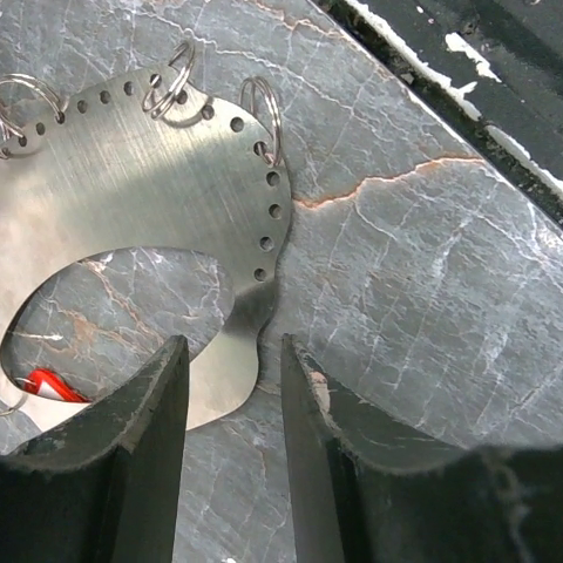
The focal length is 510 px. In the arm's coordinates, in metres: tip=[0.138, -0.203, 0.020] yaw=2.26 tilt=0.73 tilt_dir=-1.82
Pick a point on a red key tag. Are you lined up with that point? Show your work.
Red key tag: pixel (51, 382)
Going straight down, the gripper lands at: (252, 330)
Error right in the picture ≈ -0.089 m
Error up in the picture ≈ -0.038 m
Picture right, in the arm's axes = (cos(yaw), sin(yaw)) = (cos(2.26), sin(2.26)) = (-0.636, 0.772)
Picture up, in the arm's axes = (-sin(yaw), cos(yaw)) = (-0.772, -0.636)
Move = error right × picture right + error up × picture up = -0.089 × (-0.636, 0.772) + (-0.038) × (-0.772, -0.636) = (0.086, -0.045) m
Goal = tip + move = (0.138, -0.203) + (0.086, -0.045) = (0.224, -0.248) m
Length of the move = √(0.086² + (-0.045)²) = 0.097 m
Lined up (within 0.02 m)? 0.097 ≥ 0.02, so no
